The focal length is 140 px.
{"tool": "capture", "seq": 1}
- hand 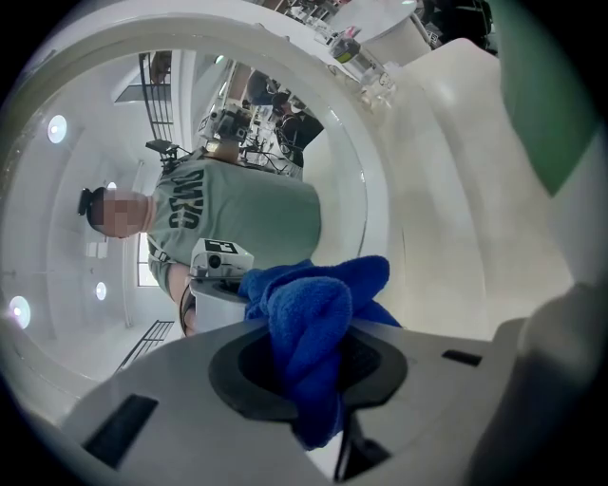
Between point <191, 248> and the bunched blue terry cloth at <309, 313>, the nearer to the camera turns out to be the bunched blue terry cloth at <309, 313>.
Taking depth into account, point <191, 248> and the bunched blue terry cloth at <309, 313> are 50.3 cm apart.
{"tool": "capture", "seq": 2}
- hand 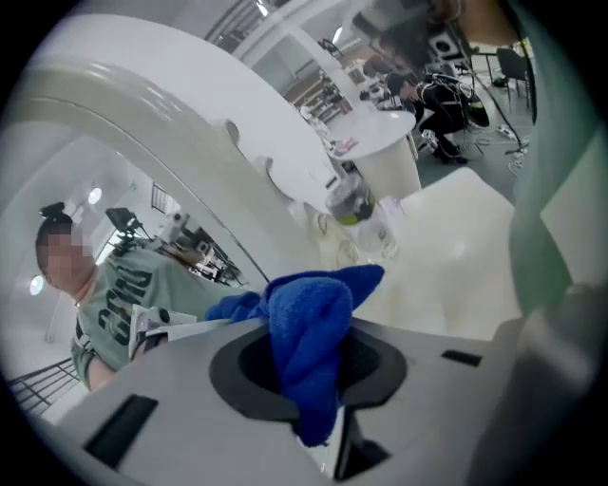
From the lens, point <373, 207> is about 16.6 cm away.
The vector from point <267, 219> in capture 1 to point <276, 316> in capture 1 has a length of 45.1 cm.
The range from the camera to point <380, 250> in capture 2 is 21.2 cm.
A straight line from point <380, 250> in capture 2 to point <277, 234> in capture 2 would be 16.9 cm long.
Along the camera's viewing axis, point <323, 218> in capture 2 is 23.2 cm out.
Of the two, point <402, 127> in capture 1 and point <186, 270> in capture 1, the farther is point <186, 270> in capture 1.
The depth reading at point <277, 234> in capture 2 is 12.8 cm.
